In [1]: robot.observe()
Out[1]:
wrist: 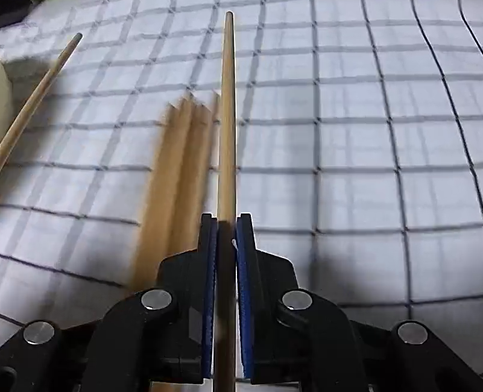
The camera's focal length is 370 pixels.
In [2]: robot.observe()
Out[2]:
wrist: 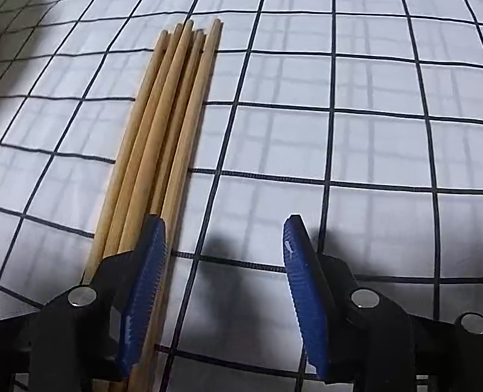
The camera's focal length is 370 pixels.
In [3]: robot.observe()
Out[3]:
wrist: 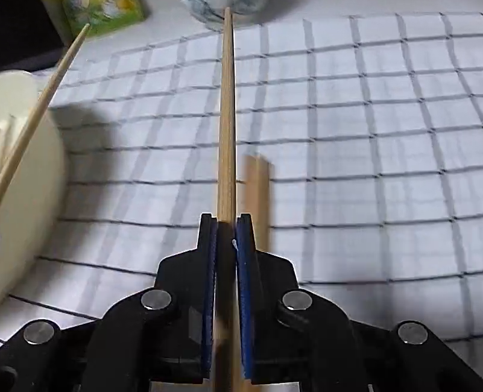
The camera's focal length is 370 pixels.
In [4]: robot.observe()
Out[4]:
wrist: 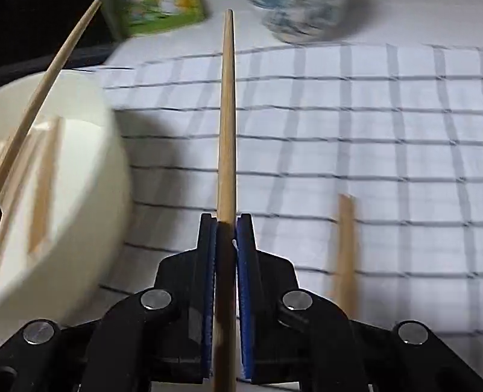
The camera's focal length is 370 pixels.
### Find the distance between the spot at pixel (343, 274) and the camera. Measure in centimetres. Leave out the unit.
22.3

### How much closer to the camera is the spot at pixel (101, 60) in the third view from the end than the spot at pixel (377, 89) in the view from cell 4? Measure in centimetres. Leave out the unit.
10.7

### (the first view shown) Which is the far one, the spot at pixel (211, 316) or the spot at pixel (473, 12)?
spot at pixel (473, 12)

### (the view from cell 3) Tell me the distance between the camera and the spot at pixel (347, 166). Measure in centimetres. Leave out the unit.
25.6

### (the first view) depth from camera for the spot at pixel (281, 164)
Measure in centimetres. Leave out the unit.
21.6

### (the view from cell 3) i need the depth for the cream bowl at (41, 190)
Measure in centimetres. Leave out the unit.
25.4

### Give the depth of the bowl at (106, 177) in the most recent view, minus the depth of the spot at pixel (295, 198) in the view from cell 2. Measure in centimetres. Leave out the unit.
8.2

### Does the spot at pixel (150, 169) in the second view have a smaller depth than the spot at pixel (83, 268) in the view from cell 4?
Yep

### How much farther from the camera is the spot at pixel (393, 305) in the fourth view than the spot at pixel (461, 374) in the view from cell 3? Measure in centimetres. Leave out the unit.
15.0

